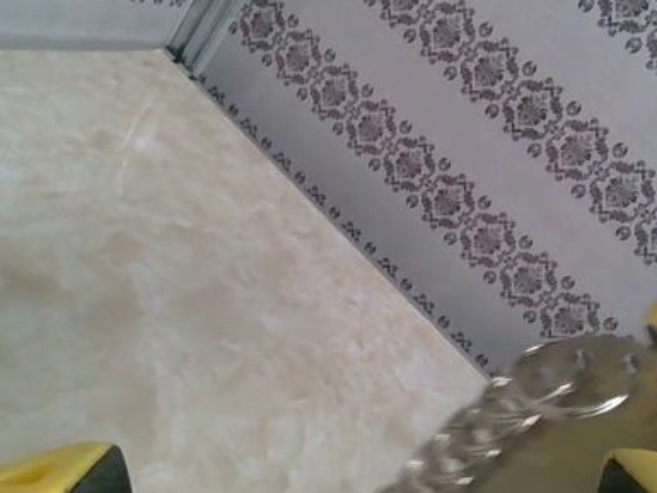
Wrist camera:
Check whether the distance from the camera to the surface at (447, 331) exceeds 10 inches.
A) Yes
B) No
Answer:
A) Yes
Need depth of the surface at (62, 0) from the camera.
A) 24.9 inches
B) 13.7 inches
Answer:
A) 24.9 inches
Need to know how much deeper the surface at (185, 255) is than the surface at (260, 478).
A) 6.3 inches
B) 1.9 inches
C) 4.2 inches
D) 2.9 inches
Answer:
C) 4.2 inches
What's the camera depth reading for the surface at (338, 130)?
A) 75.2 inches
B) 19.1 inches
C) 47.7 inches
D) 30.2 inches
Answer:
D) 30.2 inches
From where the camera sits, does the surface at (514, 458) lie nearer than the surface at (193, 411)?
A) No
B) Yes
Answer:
B) Yes
